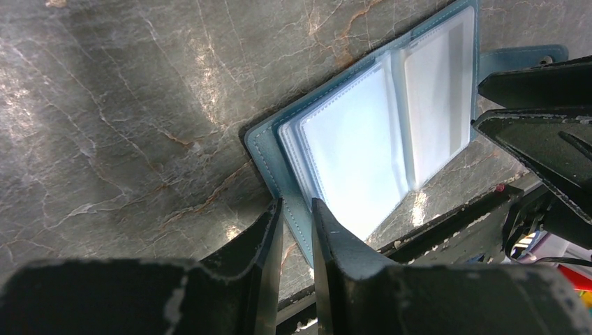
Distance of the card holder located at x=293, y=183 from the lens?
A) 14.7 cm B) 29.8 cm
A)
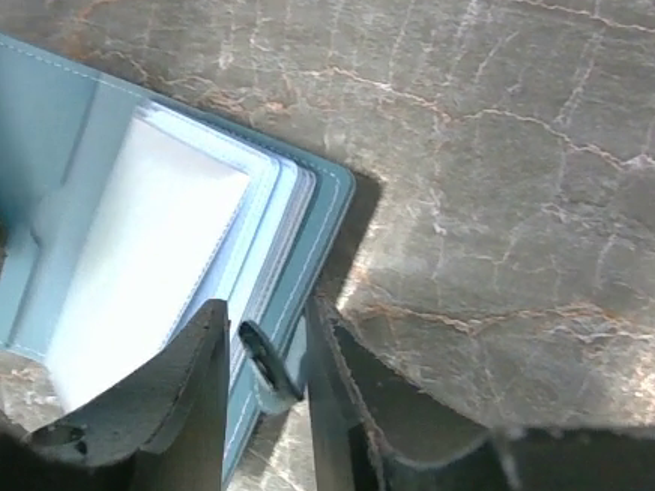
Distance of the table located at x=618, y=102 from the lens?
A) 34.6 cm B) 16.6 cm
B)
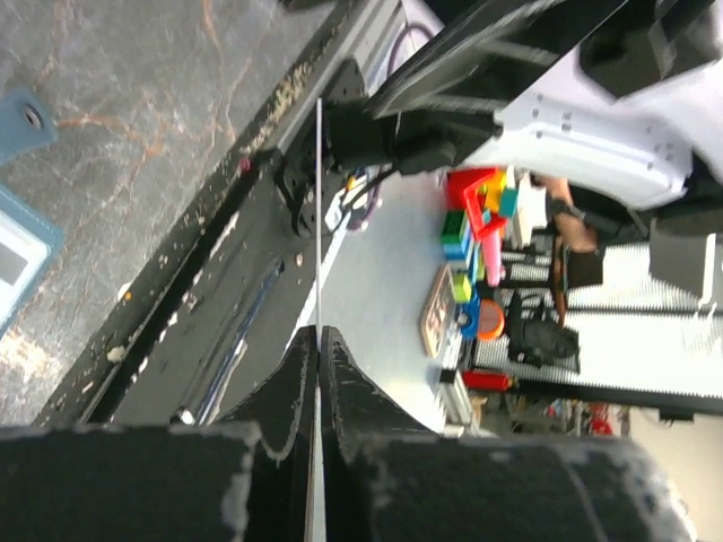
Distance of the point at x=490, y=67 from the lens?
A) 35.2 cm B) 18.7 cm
B)
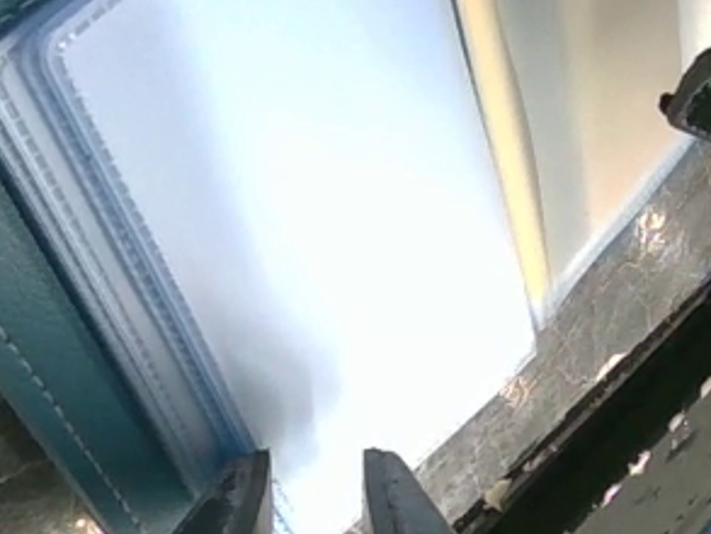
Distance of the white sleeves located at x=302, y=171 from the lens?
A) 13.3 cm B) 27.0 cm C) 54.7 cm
A)
